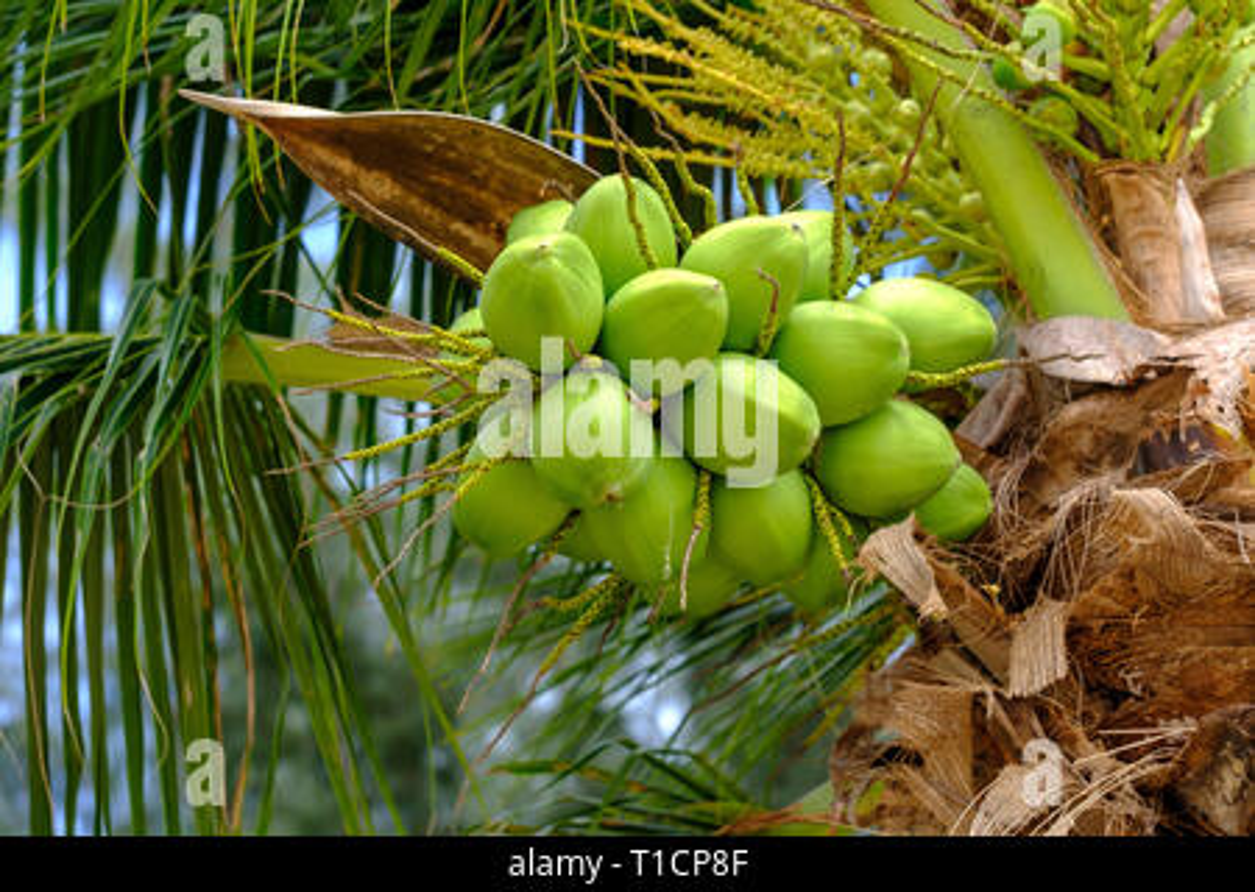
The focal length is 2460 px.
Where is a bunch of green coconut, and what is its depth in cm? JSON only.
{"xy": [732, 377], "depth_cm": 329.0}
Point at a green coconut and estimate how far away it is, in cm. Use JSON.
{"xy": [743, 419], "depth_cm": 326.7}
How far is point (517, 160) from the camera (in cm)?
378.3
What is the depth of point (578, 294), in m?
3.25
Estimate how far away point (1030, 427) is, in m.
3.84
